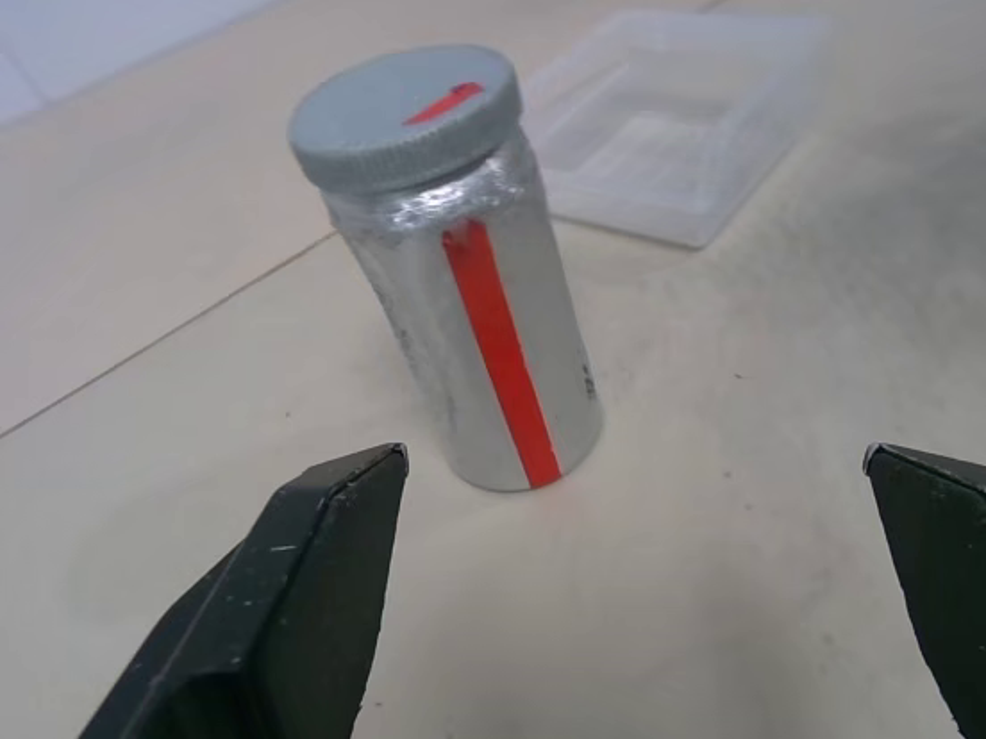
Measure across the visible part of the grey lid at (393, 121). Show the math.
Real span: about 4.7 cm
Endpoints: (293, 149), (519, 87)
Apparent span = sqrt((519 - 293)^2 + (149 - 87)^2) = 234 px
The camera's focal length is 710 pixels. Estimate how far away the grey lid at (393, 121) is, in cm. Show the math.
Distance from the camera = focal length * real span / apparent span = 710 * 4.7 / 234 = 14.3 cm
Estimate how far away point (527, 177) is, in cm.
15.3
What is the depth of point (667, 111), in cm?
33.5
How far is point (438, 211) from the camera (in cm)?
14.4
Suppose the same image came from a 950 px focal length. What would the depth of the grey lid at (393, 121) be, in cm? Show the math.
Distance from the camera = focal length * real span / apparent span = 950 * 4.7 / 234 = 19.1 cm
